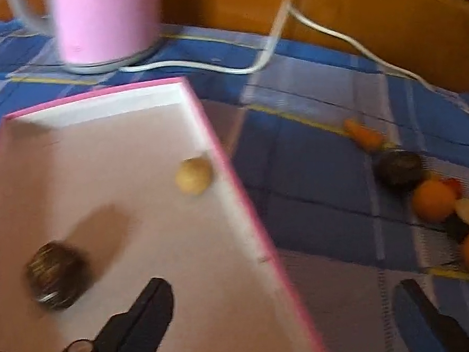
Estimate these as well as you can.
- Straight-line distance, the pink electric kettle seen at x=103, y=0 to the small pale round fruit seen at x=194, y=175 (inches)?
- The distance is about 9.8 in.
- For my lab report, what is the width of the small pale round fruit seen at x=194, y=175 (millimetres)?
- The small pale round fruit seen at x=194, y=175: about 27 mm.
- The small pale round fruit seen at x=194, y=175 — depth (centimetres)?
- Estimated at 22.2 cm.
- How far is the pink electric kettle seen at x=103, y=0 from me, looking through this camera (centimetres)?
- 27.7 cm, roughly.
